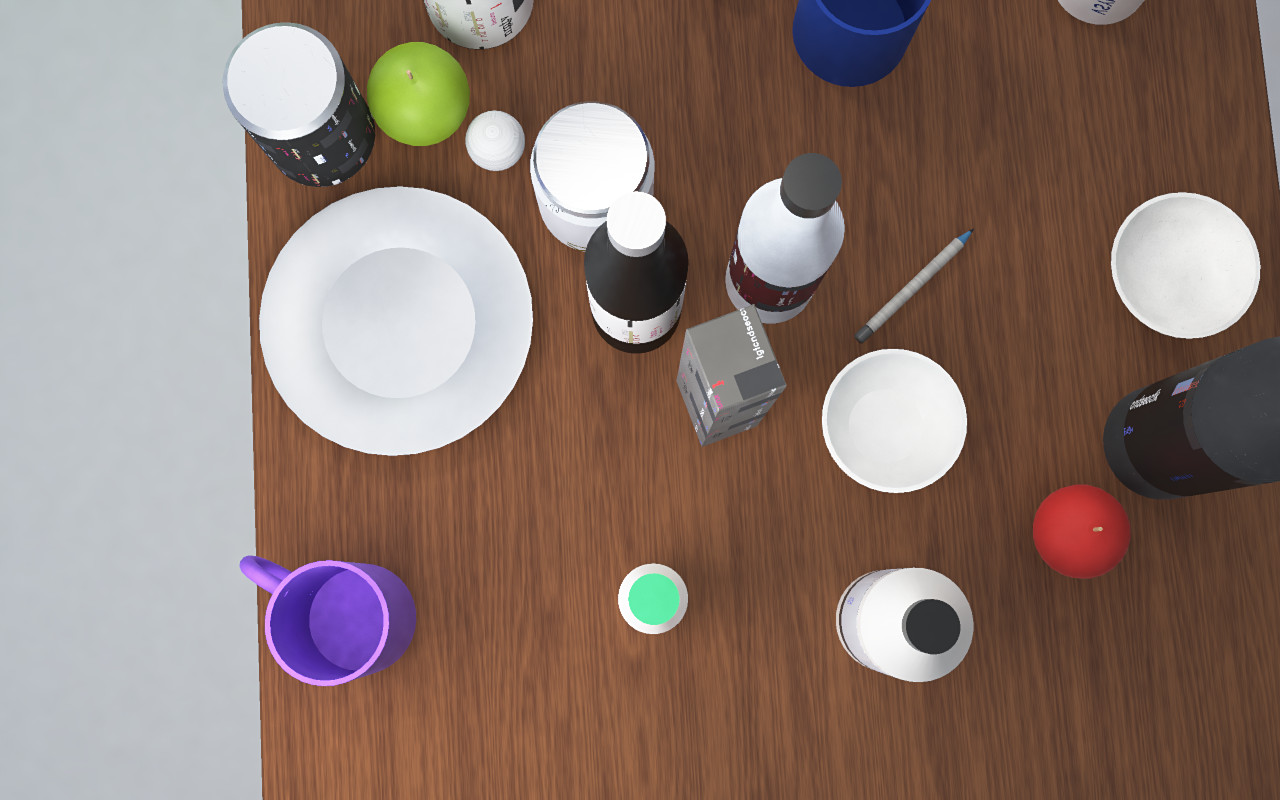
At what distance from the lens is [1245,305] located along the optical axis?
91.7 cm

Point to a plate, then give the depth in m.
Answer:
[396, 321], 0.937 m

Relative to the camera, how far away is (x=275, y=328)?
0.927m

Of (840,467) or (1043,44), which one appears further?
(1043,44)

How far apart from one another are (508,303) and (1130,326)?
1.366 feet

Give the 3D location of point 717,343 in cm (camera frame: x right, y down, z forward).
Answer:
(4.1, -3.0, 74.7)

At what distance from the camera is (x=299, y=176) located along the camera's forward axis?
92.8cm

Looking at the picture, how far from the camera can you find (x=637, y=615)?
81.8cm

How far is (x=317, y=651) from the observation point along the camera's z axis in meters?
0.904

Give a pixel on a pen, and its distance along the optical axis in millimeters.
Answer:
(912, 287), 937 millimeters

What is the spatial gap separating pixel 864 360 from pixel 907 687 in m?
0.214

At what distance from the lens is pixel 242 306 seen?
185.7 centimetres

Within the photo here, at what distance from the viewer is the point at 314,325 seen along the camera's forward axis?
0.935 metres

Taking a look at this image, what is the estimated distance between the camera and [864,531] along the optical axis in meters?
0.924

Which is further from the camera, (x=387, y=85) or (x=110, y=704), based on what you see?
(x=110, y=704)

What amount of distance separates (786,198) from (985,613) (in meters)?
0.346

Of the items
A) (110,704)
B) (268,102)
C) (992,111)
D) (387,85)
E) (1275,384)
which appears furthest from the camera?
(110,704)

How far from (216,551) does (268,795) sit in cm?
96.6

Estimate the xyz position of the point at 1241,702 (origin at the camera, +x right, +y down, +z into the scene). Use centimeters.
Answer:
(38.9, 19.6, 91.0)
